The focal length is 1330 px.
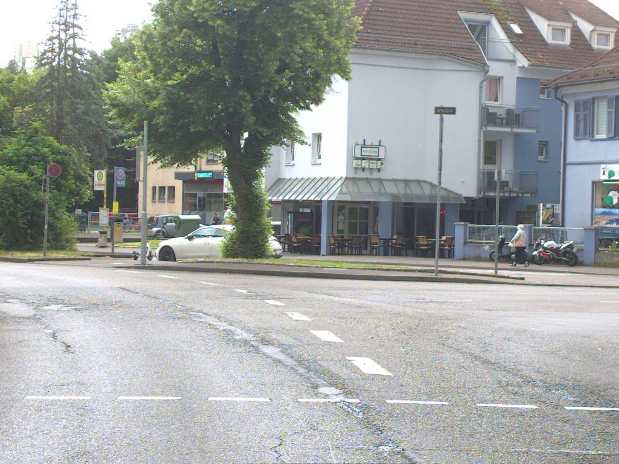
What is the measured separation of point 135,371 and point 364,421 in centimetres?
328

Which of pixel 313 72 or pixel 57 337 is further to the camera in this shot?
pixel 313 72

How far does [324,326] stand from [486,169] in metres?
41.4

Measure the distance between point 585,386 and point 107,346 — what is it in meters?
5.26

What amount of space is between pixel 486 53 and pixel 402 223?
8444mm

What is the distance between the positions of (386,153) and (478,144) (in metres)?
4.38

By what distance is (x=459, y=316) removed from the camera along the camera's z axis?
20.3 meters

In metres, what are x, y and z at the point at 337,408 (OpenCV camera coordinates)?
(0.21, 1.35, 10.16)

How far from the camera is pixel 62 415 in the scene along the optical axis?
9.52 m

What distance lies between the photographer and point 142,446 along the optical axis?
846 cm

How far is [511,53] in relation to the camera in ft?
202

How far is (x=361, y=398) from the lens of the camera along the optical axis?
35.4ft

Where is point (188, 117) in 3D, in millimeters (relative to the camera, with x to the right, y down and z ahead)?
(-3460, -3252, 37938)

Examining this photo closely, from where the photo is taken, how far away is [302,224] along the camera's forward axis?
210ft

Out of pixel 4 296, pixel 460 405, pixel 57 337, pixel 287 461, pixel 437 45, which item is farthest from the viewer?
pixel 437 45

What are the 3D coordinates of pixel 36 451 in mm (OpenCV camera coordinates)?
(-1687, 1346, 8223)

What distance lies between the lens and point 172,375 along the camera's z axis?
1198 centimetres

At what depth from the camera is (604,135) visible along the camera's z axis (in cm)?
5305

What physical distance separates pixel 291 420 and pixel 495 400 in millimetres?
2095

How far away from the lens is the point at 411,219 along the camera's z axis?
65.7 meters

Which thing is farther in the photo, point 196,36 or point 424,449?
point 196,36

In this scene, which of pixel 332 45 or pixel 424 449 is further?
pixel 332 45

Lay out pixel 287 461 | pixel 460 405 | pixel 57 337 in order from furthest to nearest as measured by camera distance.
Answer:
pixel 57 337, pixel 460 405, pixel 287 461
